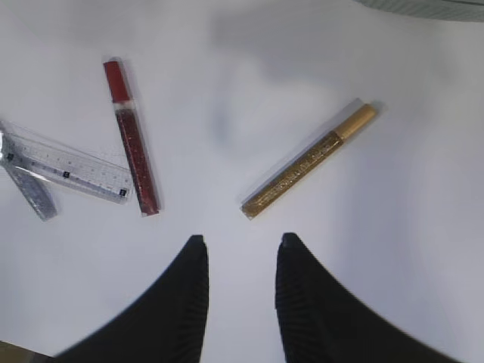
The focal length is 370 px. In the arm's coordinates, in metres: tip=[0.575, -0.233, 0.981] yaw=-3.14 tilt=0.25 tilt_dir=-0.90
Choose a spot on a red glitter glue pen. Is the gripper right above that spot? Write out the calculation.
Red glitter glue pen: pixel (125, 110)
Spot straight below the gripper: (272, 146)
Gap right in the image ≈ -0.123 m
Gap up in the image ≈ 0.028 m
Image right, in the arm's axes = (cos(yaw), sin(yaw)) = (cos(-3.14), sin(-3.14)) = (-1.000, -0.002)
Image up, in the arm's axes = (-sin(yaw), cos(yaw)) = (0.002, -1.000)
Move = gap right * image right + gap up * image up = -0.123 * (-1.000, -0.002) + 0.028 * (0.002, -1.000) = (0.123, -0.028) m
Target = tip + move = (0.575, -0.233) + (0.123, -0.028) = (0.698, -0.261) m
Distance to move = sqrt(0.123^2 + (-0.028)^2) = 0.126 m
Lined up (within 0.02 m)? 0.126 >= 0.02, so no
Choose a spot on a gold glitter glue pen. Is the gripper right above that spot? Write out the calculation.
Gold glitter glue pen: pixel (338, 136)
Spot straight below the gripper: (272, 146)
Gap right in the image ≈ 0.050 m
Gap up in the image ≈ 0.010 m
Image right, in the arm's axes = (cos(yaw), sin(yaw)) = (cos(-3.14), sin(-3.14)) = (-1.000, -0.002)
Image up, in the arm's axes = (-sin(yaw), cos(yaw)) = (0.002, -1.000)
Move = gap right * image right + gap up * image up = 0.050 * (-1.000, -0.002) + 0.010 * (0.002, -1.000) = (-0.050, -0.010) m
Target = tip + move = (0.575, -0.233) + (-0.050, -0.010) = (0.525, -0.243) m
Distance to move = sqrt((-0.050)^2 + (-0.010)^2) = 0.051 m
Lined up (within 0.02 m)? 0.051 >= 0.02, so no
